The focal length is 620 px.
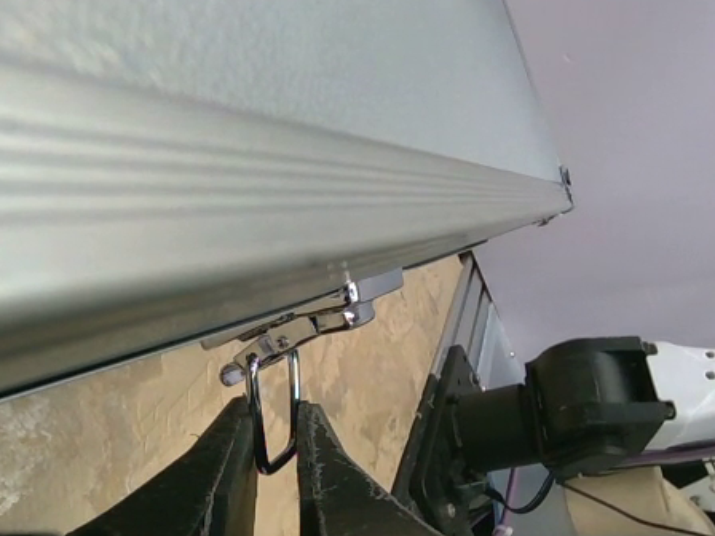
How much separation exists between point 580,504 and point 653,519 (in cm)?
8.5

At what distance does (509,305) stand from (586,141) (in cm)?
20.9

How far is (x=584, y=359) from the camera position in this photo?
440 millimetres

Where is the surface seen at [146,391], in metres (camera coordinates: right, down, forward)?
(-0.082, 0.048, 0.233)

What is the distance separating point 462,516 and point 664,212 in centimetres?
41.8

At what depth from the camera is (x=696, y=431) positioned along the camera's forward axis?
42.1cm

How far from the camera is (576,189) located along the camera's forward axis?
2.303ft

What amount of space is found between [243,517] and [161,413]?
14.0 cm

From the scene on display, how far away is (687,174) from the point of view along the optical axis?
0.669 metres

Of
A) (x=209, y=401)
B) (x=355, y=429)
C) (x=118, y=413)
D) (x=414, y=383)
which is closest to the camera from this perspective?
(x=118, y=413)

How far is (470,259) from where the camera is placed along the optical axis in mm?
754

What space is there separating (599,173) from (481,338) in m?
0.216

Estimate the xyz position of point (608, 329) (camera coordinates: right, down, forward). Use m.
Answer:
(0.296, 0.074, 0.753)

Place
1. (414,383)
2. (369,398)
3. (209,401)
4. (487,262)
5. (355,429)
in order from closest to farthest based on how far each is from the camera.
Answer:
1. (209,401)
2. (355,429)
3. (369,398)
4. (414,383)
5. (487,262)

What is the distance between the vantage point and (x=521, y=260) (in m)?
0.749

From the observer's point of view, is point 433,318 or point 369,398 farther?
point 433,318

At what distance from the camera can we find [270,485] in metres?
0.284

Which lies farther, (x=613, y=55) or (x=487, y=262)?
(x=487, y=262)

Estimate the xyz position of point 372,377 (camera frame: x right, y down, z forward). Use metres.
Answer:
(0.010, 0.075, 0.424)

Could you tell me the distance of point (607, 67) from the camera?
2.133ft

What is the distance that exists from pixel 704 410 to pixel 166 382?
352mm

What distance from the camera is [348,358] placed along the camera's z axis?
1.312 feet

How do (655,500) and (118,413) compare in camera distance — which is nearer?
(118,413)
